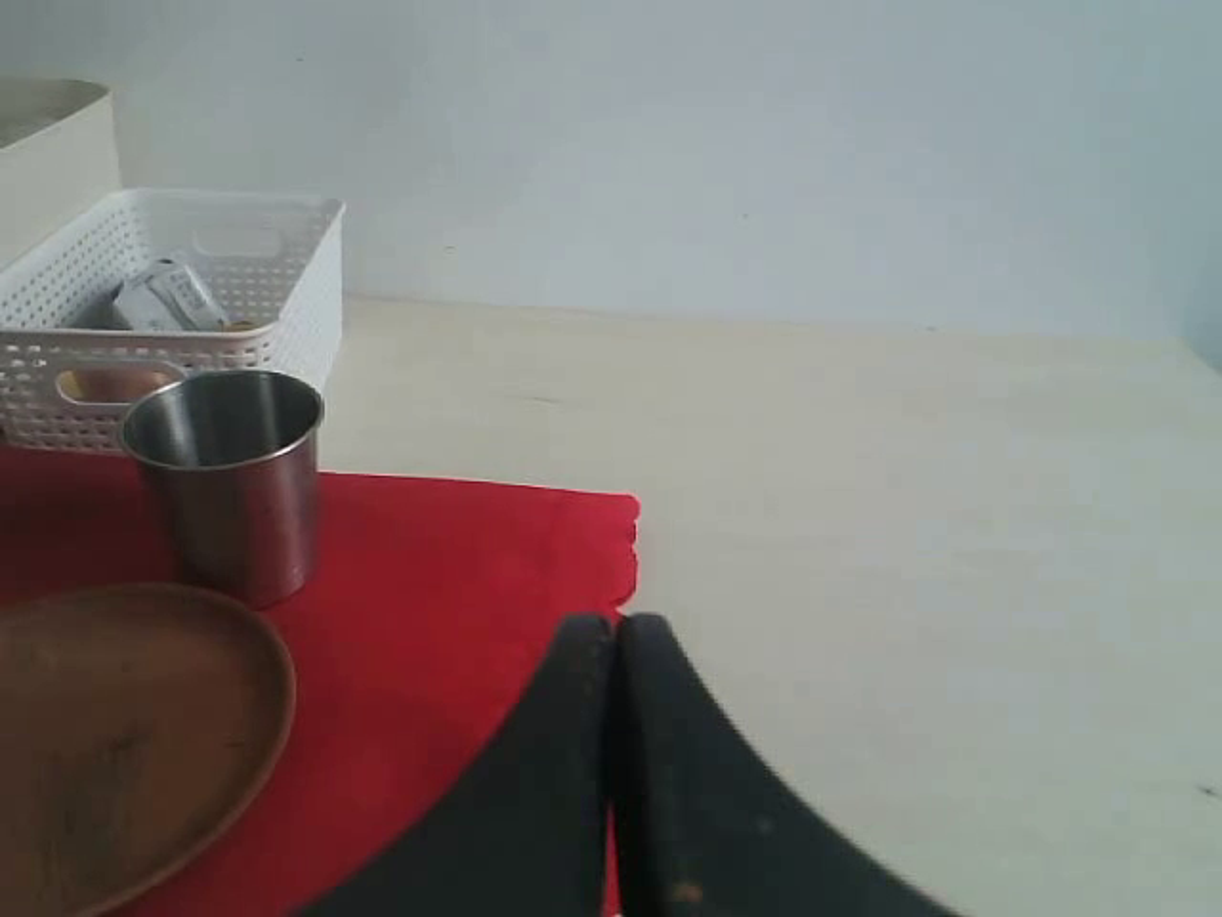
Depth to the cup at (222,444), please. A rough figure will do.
0.41 m

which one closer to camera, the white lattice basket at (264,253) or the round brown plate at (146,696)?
the round brown plate

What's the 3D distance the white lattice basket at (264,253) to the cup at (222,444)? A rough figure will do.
0.25 m

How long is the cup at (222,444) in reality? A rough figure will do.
0.09 m

